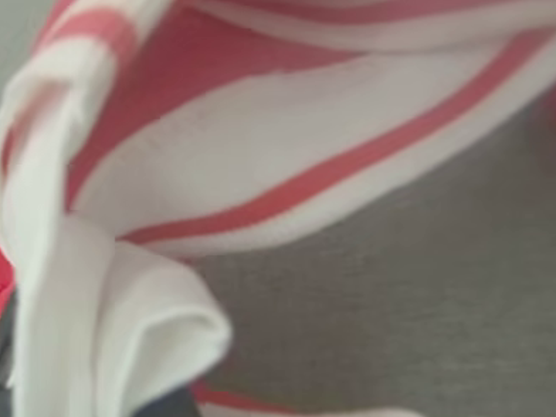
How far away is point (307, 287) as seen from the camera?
7.33 inches

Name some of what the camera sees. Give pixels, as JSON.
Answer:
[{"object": "garment", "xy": [326, 132]}]

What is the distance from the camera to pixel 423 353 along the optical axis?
0.551 feet

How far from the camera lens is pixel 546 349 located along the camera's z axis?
0.16 meters

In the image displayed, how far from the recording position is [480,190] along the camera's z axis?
0.19 metres

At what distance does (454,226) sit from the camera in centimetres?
18.3

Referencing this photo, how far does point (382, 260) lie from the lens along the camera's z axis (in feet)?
0.60

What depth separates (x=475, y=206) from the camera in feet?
0.60
